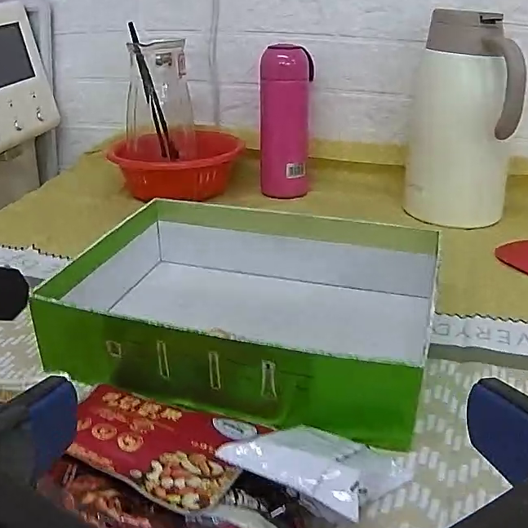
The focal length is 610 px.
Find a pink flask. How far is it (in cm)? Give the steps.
Location: (284, 66)
Opposite edges: (286, 44), (286, 197)
Size in the image = 197 - 44 = 153 px
Physical size ≈ 20.4 cm
Distance = focal length · physical size / size in the image = 610 · 20.4 / 153 = 81.3 cm
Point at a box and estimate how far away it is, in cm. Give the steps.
Location: (280, 320)
Opposite edges: (56, 275), (428, 342)
Size in the image = √((428 - 56)² + (342 - 275)²) = 378 px
Physical size ≈ 30.9 cm
Distance = focal length · physical size / size in the image = 610 · 30.9 / 378 = 49.9 cm
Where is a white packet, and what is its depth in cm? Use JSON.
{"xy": [330, 471], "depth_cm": 29.6}
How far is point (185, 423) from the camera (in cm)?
36.1
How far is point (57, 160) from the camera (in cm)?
102.4
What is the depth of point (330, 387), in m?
0.364
